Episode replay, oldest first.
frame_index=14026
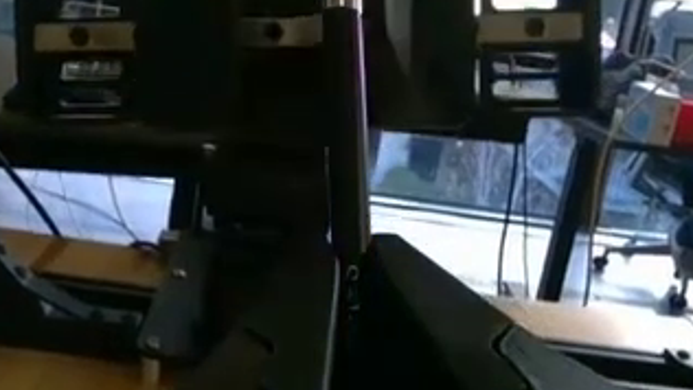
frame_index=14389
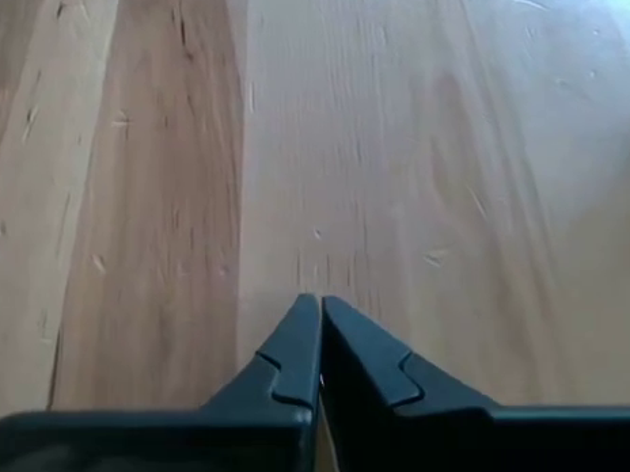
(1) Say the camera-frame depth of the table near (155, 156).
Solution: roughly 11.3 centimetres
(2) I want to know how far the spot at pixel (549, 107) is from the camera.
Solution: roughly 13.7 centimetres
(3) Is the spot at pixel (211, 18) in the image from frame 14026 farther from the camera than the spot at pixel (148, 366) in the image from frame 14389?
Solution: yes
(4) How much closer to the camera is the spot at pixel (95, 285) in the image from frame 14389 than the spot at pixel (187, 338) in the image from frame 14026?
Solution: 35.0 centimetres
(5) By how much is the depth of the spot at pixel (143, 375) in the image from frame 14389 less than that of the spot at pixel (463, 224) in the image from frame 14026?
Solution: 336.5 centimetres
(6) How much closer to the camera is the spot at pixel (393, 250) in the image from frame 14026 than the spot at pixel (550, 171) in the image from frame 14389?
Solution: 3.1 centimetres
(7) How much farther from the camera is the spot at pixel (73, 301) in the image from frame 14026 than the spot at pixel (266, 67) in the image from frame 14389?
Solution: 33.4 centimetres
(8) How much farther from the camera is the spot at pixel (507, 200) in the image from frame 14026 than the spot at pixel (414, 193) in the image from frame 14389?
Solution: 334.8 centimetres
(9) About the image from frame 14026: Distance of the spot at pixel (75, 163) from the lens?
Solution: roughly 73.4 centimetres
